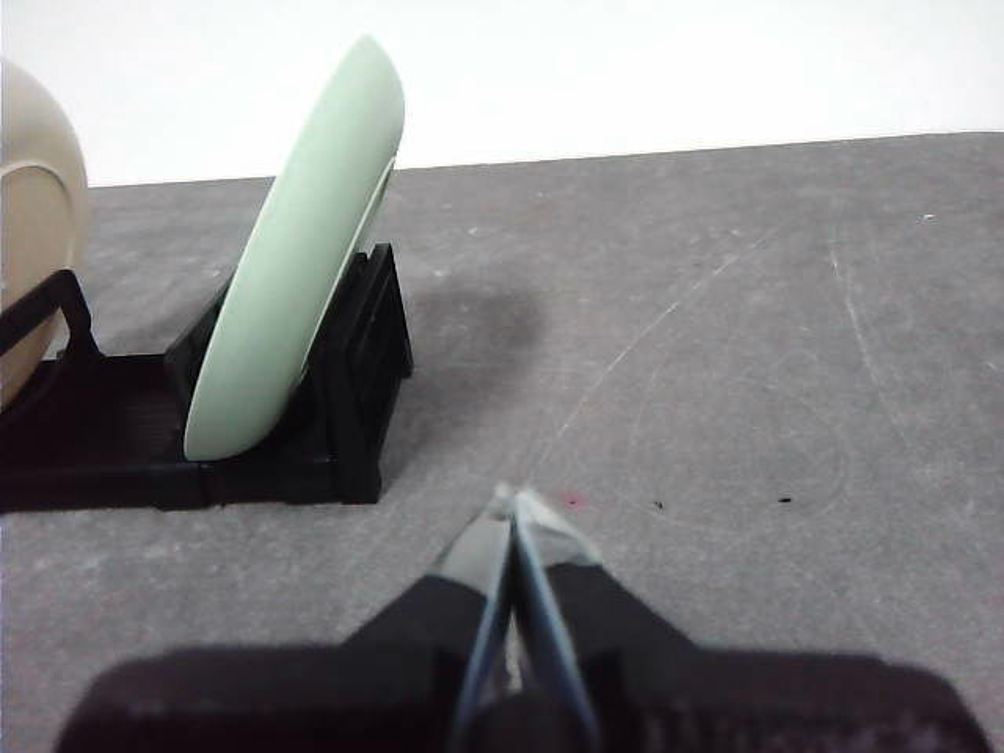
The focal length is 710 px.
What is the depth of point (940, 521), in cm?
28.0
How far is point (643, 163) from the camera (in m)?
0.69
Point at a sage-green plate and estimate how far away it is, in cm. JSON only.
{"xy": [325, 195], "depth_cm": 23.3}
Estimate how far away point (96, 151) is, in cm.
74.5
